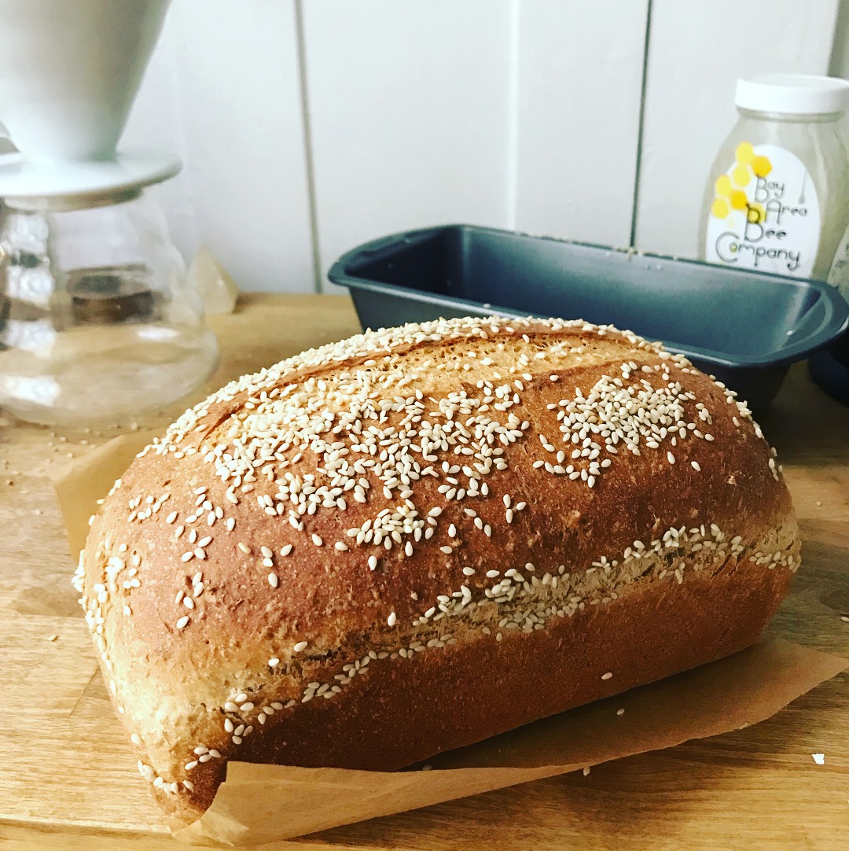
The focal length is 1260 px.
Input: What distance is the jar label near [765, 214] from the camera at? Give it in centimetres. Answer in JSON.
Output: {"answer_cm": 56.9}
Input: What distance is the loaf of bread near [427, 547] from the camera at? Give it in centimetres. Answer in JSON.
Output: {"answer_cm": 39.5}
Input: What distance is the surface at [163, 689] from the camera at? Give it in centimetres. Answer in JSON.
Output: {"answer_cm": 38.3}
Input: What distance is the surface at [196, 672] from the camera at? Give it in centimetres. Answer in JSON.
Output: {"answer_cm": 38.2}
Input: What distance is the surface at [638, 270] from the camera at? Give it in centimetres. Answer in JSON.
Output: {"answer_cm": 58.0}
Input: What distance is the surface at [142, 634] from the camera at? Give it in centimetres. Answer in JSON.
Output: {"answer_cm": 38.9}
